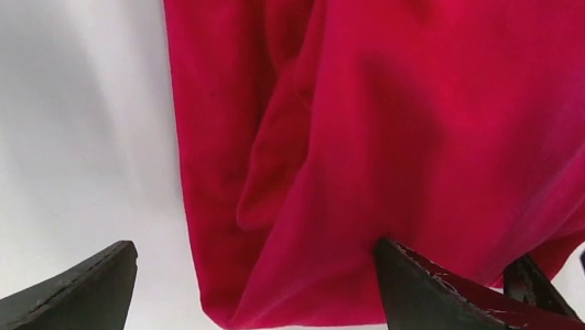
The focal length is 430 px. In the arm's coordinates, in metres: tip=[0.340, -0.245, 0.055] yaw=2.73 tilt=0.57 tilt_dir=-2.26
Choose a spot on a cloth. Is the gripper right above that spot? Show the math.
Cloth: pixel (401, 85)
Going straight down, the gripper lands at: (240, 224)
Gap right in the image ≈ 0.051 m
Gap up in the image ≈ 0.054 m
Image right, in the arm's axes = (cos(yaw), sin(yaw)) = (cos(2.73), sin(2.73)) = (-0.916, 0.400)
Image up, in the arm's axes = (-sin(yaw), cos(yaw)) = (-0.400, -0.916)
Move = gap right * image right + gap up * image up = 0.051 * (-0.916, 0.400) + 0.054 * (-0.400, -0.916) = (-0.068, -0.029) m
Target = tip + move = (0.340, -0.245) + (-0.068, -0.029) = (0.272, -0.274) m
Distance to move = sqrt((-0.068)^2 + (-0.029)^2) = 0.074 m
Lined up (within 0.02 m)? 0.074 >= 0.02, so no
